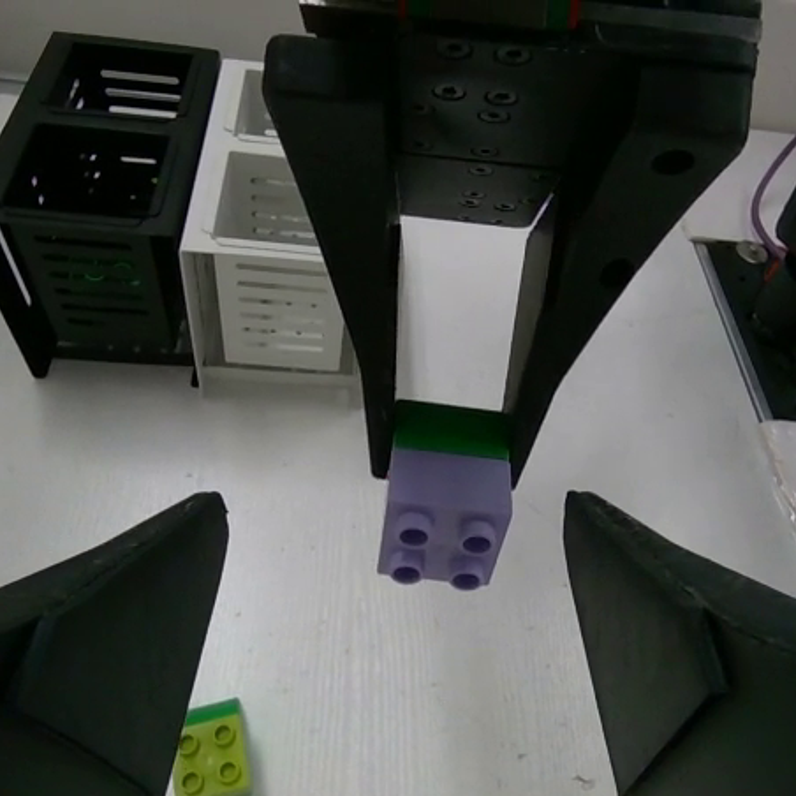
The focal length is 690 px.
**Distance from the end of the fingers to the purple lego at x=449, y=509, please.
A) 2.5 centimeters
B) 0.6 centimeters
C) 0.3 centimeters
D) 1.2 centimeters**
A)

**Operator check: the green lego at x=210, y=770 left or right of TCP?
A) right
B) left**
B)

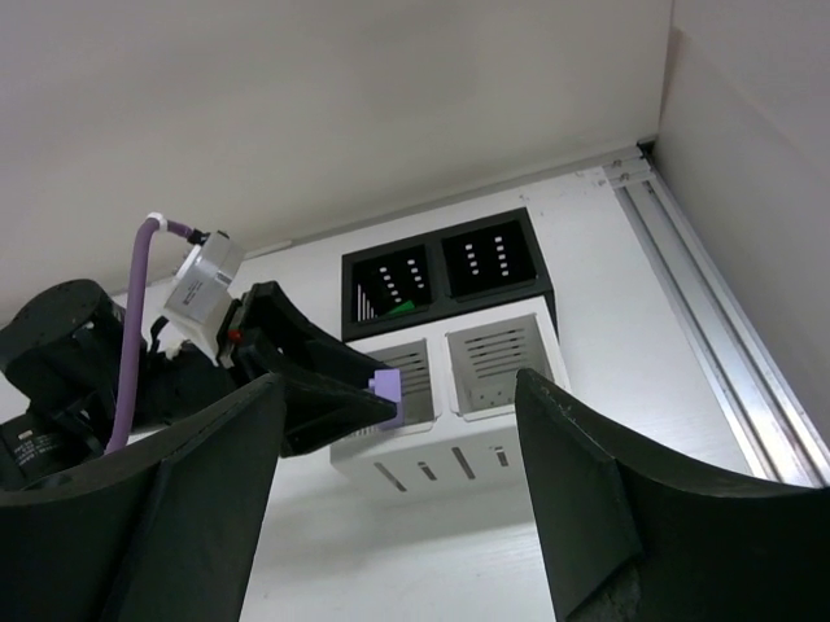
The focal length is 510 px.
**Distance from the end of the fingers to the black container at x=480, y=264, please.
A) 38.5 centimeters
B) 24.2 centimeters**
A)

